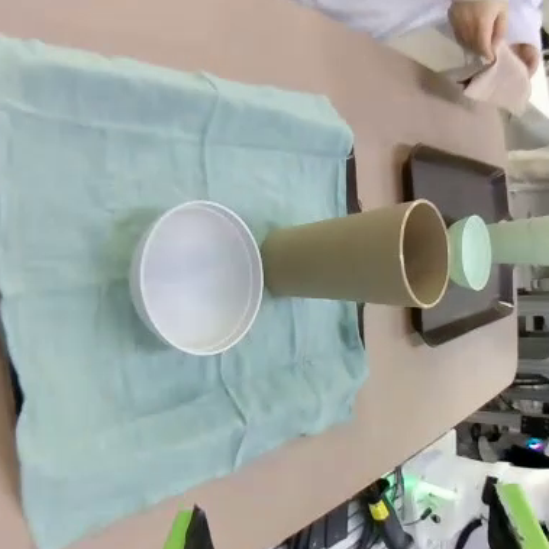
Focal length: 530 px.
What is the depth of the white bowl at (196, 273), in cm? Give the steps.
Actual size ≈ 12.1 cm
Edges: (197, 202), (197, 354)
Size in the image = 354 − 202 = 152 px
Distance from the camera = focal length × actual size ÷ size in the image = 530 × 12.1 ÷ 152 = 42.2 cm
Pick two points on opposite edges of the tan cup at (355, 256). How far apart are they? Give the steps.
Actual size ≈ 7.2 cm
Edges: (350, 216), (362, 302)
Size in the image = √((362 − 350)² + (302 − 216)²) = 87 px
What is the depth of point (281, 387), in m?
0.545
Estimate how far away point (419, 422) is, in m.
0.819
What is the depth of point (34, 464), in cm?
32.2
